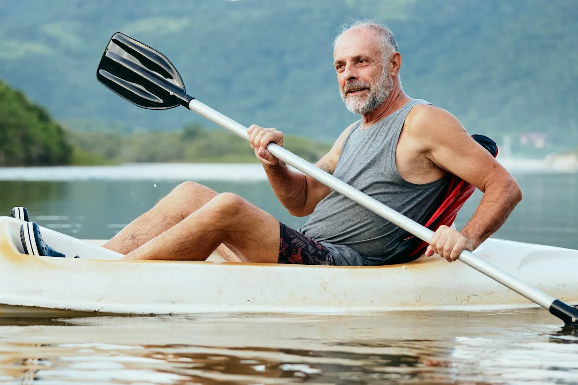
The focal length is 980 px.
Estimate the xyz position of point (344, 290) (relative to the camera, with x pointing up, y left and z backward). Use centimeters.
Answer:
(-51, -29, -501)

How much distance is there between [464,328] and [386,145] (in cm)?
98

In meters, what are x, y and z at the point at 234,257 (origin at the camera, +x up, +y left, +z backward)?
(-0.37, 0.31, -5.50)

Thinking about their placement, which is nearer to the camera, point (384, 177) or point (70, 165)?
point (384, 177)

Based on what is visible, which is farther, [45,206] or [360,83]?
[45,206]

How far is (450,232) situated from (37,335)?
6.42 ft

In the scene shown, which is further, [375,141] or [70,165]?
[70,165]

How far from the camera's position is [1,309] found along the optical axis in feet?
15.9

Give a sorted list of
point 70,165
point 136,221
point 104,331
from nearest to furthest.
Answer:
1. point 104,331
2. point 136,221
3. point 70,165

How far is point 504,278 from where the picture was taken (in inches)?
187

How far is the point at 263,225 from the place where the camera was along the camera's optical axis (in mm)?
4842

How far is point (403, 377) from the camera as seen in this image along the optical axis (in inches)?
144

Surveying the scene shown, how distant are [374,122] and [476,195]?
67.3ft

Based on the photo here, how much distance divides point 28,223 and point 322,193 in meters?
1.60

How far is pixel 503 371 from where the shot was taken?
3.79 m

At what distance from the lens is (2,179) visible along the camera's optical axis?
3361 centimetres

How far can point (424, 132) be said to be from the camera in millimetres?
4651

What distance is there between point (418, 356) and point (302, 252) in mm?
1092

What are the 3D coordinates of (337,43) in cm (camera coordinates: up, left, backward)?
(77, -25, -509)

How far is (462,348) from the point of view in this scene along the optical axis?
167 inches

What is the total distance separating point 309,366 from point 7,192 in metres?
19.8

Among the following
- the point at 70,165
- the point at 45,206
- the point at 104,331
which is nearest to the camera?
the point at 104,331

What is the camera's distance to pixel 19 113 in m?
72.8
